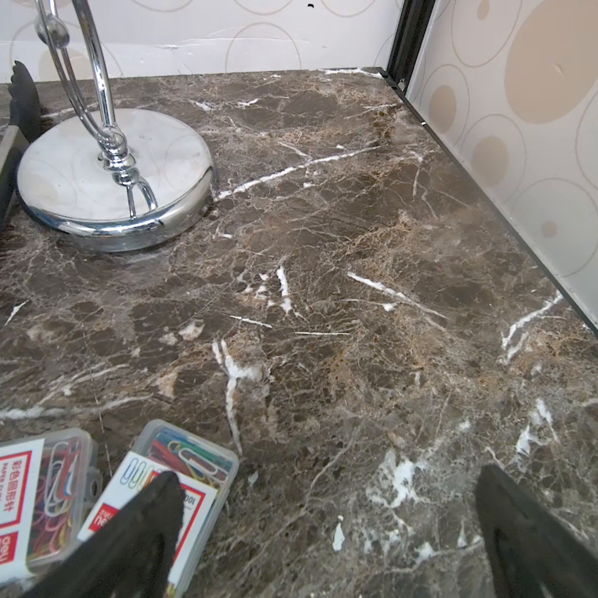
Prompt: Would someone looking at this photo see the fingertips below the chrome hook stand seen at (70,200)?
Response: Yes.

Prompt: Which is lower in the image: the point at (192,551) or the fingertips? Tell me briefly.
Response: In the image, the point at (192,551) appears lower than the fingertips.

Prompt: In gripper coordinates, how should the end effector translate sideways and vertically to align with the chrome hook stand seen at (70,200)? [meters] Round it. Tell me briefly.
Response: Shift 0.19 meters to the left and 0.04 meters up.

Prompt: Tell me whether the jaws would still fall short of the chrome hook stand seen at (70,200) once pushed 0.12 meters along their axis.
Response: Yes.

